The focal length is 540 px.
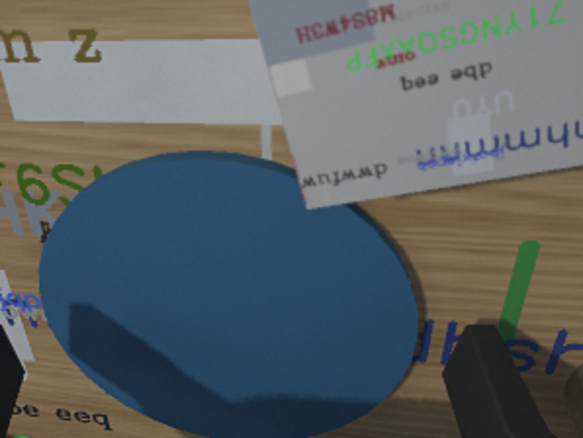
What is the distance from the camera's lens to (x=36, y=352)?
0.540ft

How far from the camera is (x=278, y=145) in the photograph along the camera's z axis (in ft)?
0.387

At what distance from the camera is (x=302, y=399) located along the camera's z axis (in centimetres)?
16.0

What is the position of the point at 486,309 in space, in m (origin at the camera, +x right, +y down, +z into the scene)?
(0.046, 0.021, 0.141)

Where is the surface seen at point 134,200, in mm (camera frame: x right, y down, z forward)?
(-37, -4, 124)

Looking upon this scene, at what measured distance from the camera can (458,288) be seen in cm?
13.8

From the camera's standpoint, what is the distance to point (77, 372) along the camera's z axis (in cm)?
16.8

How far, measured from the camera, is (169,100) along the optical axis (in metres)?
0.113

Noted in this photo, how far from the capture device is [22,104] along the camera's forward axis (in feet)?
0.378

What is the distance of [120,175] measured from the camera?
12.0 centimetres
